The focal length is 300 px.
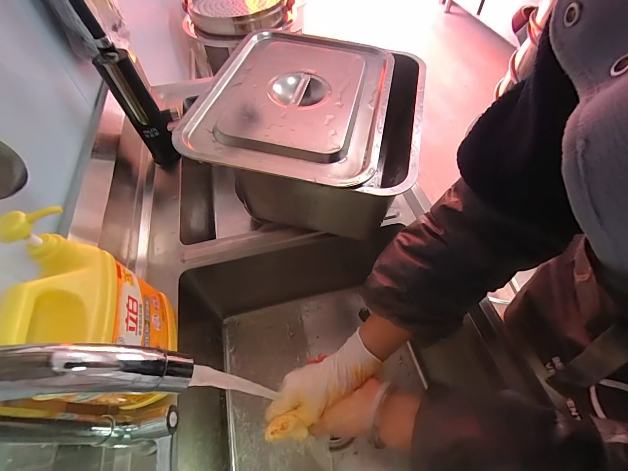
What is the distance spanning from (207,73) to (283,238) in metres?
2.295

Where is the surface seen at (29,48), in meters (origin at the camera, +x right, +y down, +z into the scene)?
(-0.459, -0.301, 0.490)

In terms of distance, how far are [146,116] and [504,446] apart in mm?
710

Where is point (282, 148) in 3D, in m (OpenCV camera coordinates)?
(-0.043, -0.121, 0.420)

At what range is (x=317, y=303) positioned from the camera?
713mm

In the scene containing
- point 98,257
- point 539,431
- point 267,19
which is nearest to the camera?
point 539,431

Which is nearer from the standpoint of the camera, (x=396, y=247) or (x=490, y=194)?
(x=490, y=194)

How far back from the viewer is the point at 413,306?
0.303 m

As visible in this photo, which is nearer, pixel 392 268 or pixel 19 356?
pixel 19 356

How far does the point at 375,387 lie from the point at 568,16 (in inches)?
13.34

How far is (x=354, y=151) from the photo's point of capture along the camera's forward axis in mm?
426

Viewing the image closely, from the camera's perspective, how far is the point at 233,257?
1.716 ft

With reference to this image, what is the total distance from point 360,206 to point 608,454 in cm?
32.8

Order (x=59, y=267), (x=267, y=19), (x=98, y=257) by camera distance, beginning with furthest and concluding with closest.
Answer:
(x=267, y=19) > (x=98, y=257) > (x=59, y=267)

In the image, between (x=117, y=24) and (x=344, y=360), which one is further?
(x=117, y=24)

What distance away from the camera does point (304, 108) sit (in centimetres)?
46.6

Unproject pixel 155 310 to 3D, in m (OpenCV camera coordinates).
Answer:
(-0.207, 0.098, 0.398)

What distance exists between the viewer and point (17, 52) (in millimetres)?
473

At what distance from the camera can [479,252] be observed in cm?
28.1

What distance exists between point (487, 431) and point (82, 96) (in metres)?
0.809

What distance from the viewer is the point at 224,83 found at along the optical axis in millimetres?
512

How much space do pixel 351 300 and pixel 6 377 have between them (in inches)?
24.84

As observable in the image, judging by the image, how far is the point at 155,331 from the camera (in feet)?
1.260
